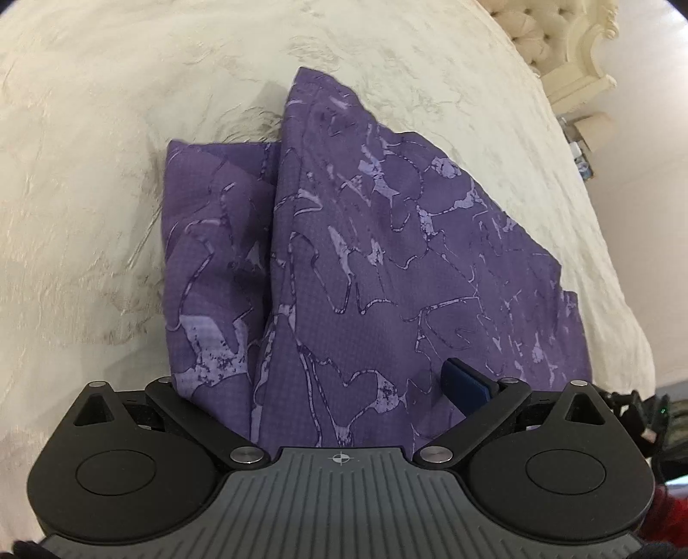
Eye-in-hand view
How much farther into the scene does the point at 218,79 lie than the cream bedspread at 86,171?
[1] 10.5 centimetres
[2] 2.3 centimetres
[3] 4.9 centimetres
[3] 4.9 centimetres
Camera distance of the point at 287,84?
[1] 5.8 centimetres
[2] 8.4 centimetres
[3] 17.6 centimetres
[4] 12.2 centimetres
[3] 17.6 centimetres
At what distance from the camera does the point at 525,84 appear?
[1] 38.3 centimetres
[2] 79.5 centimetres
[2] 79.5 centimetres
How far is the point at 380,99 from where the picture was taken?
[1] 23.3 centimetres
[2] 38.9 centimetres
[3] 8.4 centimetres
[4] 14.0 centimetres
[1] 23.3 centimetres
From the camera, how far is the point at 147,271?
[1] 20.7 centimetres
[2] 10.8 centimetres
[2] 10.8 centimetres
